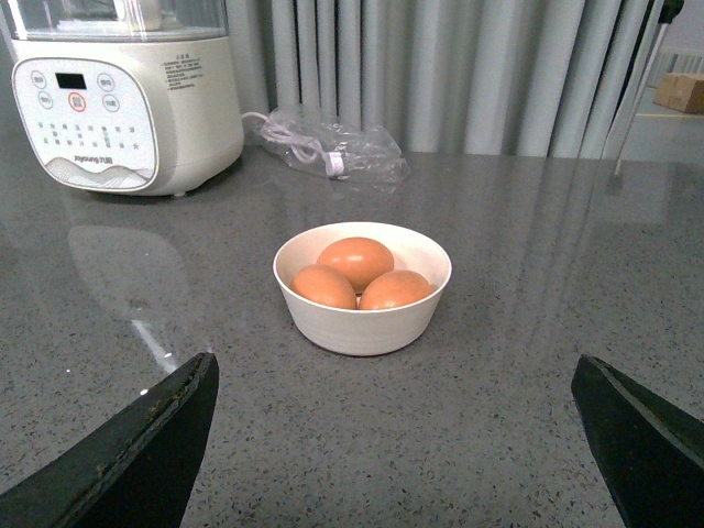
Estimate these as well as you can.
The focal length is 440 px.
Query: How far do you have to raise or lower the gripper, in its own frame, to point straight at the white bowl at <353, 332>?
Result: 0.09 m down.
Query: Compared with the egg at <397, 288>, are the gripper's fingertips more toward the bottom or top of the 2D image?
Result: Bottom.
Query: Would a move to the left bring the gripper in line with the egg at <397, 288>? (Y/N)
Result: N
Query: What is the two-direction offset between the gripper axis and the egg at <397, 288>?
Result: 0.02 m right / 0.08 m down.
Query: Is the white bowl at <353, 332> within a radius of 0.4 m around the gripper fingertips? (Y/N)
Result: Y
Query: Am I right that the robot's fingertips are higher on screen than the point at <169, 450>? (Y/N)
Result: Y.
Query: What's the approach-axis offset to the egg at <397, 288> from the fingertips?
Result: Approximately 0.15 m.
